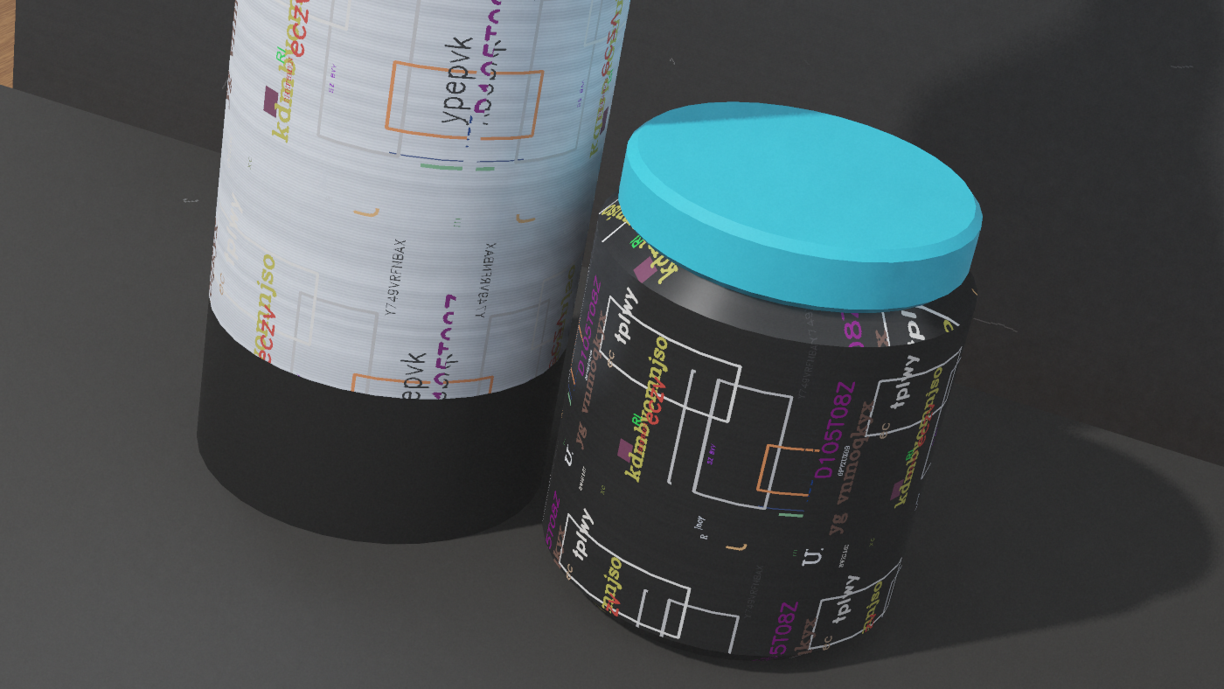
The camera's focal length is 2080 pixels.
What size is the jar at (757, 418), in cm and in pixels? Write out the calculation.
Real size ~ 12.8 cm
Endpoints: (713, 657), (814, 111)
Size in pixels = sqrt((814 - 713)**2 + (657 - 111)**2) = 555 px
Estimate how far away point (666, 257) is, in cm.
43.8
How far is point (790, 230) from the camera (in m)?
0.427
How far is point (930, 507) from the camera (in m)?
0.547
